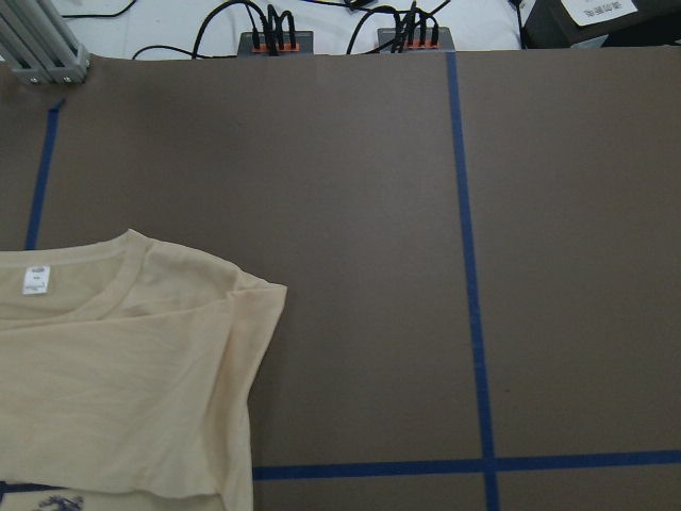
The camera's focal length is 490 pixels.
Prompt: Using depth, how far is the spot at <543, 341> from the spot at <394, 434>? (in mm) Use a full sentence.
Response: In the real scene, the spot at <543, 341> and the spot at <394, 434> are separated by 150 millimetres, point to point.

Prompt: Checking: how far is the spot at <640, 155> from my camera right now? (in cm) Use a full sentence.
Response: The spot at <640, 155> lies at roughly 47.4 centimetres from the camera.

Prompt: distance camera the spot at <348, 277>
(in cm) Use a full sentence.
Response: Seen from the camera, the spot at <348, 277> lies at a depth of 43.6 centimetres.

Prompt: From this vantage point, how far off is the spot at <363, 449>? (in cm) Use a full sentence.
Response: Measured from the camera, the spot at <363, 449> is 39.3 centimetres away.

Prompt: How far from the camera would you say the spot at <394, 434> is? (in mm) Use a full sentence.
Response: From the viewpoint of this photo, the spot at <394, 434> is 397 millimetres away.

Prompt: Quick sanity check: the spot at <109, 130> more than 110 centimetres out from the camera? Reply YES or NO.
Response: NO

